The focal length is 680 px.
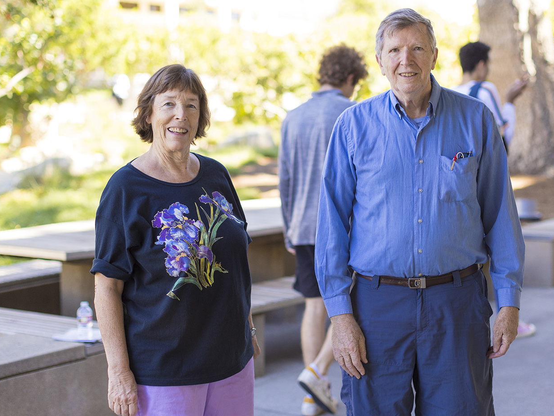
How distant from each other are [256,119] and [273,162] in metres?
4.04

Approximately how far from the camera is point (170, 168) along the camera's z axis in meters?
2.50

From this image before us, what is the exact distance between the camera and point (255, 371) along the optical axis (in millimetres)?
4969

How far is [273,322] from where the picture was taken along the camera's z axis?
21.2 ft

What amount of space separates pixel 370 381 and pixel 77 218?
9838 mm

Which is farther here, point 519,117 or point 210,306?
point 519,117

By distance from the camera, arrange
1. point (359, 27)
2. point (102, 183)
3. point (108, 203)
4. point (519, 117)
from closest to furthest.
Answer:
point (108, 203) < point (519, 117) < point (102, 183) < point (359, 27)

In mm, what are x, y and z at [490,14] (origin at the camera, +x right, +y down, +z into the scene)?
(3794, -3440, 12121)

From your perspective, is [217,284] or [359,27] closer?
[217,284]

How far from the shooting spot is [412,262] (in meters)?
2.45

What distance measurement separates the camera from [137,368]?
2.38 m

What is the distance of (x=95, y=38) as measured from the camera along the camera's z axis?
1679cm

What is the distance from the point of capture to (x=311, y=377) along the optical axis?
4058mm

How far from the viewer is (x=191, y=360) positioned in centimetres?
239

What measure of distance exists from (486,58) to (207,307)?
3668 millimetres

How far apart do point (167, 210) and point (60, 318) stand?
7.58ft

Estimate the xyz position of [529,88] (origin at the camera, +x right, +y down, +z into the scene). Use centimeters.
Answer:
(481, -228, 1303)

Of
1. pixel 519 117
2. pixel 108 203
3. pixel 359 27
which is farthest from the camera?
pixel 359 27

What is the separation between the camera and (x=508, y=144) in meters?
5.35

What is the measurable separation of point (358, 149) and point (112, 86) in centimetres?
2333

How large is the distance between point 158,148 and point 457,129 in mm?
1108

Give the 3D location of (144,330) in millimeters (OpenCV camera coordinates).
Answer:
(-457, 422, 2364)

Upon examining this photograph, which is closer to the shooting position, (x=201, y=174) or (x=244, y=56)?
(x=201, y=174)
